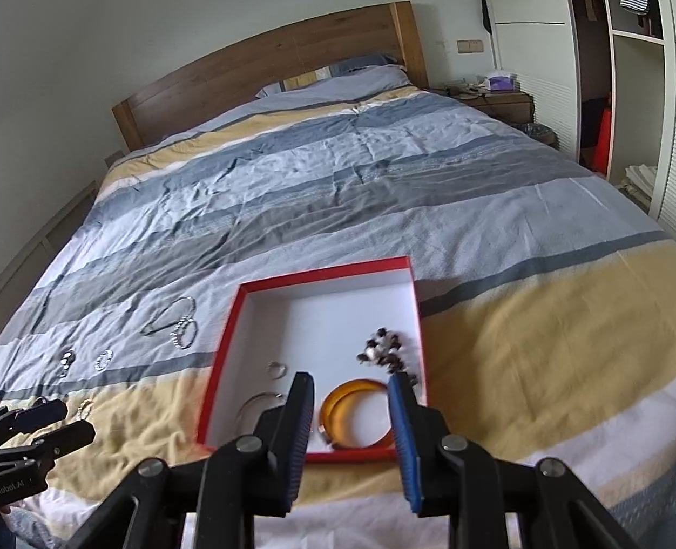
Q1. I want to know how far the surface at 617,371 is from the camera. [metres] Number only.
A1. 0.208

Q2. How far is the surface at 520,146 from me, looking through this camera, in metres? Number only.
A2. 0.601

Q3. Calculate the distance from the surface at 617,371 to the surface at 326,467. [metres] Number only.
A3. 0.273

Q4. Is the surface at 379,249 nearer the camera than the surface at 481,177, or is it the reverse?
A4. surface at 379,249

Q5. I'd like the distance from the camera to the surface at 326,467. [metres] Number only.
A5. 0.238

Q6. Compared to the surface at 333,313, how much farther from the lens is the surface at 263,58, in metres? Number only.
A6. 1.147

